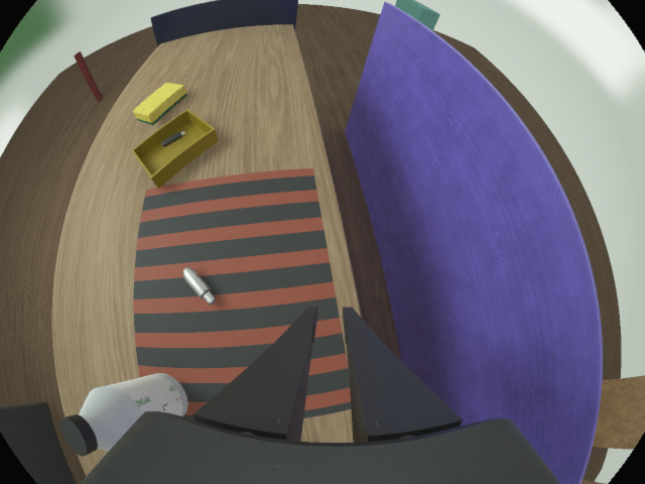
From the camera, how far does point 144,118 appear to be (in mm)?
315

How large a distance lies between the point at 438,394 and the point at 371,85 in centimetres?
115.8

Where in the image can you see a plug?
(199, 285)

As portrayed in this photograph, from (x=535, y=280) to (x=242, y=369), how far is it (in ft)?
1.549

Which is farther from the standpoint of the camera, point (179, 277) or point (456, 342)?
point (456, 342)

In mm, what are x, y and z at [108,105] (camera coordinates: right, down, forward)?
(-1833, -1169, 1130)

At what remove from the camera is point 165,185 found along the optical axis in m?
0.289

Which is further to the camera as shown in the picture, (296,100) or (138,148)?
(296,100)

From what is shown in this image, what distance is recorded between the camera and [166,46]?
469 millimetres

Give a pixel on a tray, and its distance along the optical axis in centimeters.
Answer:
(162, 154), 30.4 centimeters

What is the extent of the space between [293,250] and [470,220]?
1.326 feet

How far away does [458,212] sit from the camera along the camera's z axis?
0.483 m

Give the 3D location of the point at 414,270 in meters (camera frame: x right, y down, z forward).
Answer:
(0.296, 0.092, 0.704)

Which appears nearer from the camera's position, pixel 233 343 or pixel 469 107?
pixel 233 343

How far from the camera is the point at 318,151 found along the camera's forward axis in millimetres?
343

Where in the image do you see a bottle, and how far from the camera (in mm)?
(128,404), 106 mm

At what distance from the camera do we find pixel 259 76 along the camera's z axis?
0.410 m

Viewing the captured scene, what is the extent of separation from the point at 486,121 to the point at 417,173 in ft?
0.953

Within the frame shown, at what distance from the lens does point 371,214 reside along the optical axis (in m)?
1.008

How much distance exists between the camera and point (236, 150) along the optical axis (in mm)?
325

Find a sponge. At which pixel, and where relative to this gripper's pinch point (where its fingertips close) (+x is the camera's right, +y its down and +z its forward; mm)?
(159, 103), offset (-320, -317, 155)
